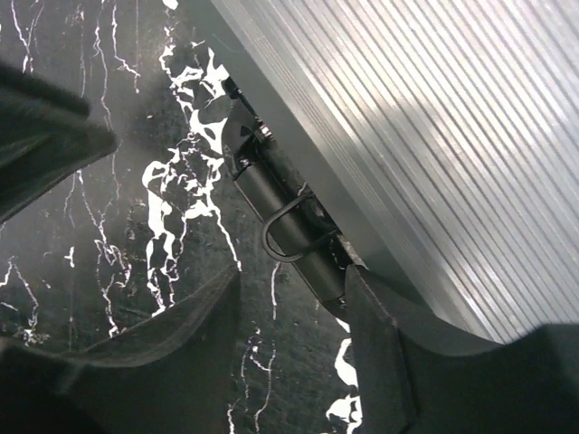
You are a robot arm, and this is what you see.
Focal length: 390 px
Question: Camera distance of point (187,97)? [mm] A rough figure will do. Number only.
Answer: 243

Question: What depth does the camera see point (532,205) at? [mm] A rough figure will do. Number only.
Answer: 116

Question: In the actual world, point (0,192) is how far from point (187,97)? [mm] A rough figure will do. Number only.
Answer: 113

Question: Tell me whether point (133,79) is closer to the camera than point (338,53). (Y/N)
Answer: N

Question: Tell me how far into the scene point (0,192) sits, measured from the camera. [mm] A rough figure will do. Number only.
Answer: 176

Question: What's the length of the vector from point (338,53) to point (251,209)? [mm] A rough figure will do. Number only.
Answer: 137

Question: How far away does point (251,209) sit from the point where this was shot? [mm] A rough figure will do. Number only.
Answer: 246

Question: Tell me the distance from the viewpoint to point (100,31). [mm] A rough figure will do. Number only.
Answer: 249

